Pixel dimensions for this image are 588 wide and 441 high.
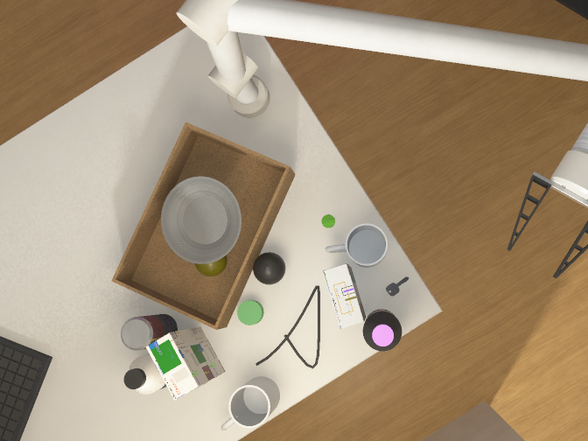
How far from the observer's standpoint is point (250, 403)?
3.676ft

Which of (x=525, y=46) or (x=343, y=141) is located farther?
(x=343, y=141)

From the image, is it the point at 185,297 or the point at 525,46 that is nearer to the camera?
the point at 525,46

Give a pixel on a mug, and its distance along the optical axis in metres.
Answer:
[253,402], 1.120 metres

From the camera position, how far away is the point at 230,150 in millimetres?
1177

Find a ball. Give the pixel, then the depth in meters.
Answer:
[269,268], 1.089 meters

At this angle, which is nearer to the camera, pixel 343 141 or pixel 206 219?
pixel 206 219

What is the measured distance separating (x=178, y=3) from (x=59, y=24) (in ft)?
1.224

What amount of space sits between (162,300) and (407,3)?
1.219m

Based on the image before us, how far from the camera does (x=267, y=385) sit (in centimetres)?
106.6

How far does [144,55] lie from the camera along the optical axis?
1.221 meters

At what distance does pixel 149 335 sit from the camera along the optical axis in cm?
102.4

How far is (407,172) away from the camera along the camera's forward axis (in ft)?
5.915

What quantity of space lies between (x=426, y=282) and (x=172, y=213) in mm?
884

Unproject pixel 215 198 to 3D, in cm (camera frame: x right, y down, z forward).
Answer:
(-13.4, -3.8, 110.3)

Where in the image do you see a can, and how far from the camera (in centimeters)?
[146, 330], 102.5 centimeters

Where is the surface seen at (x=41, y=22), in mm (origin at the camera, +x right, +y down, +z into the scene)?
(-770, -606, 1997)

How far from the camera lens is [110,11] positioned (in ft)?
6.471

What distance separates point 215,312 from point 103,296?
0.210m

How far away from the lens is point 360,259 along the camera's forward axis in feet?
3.685
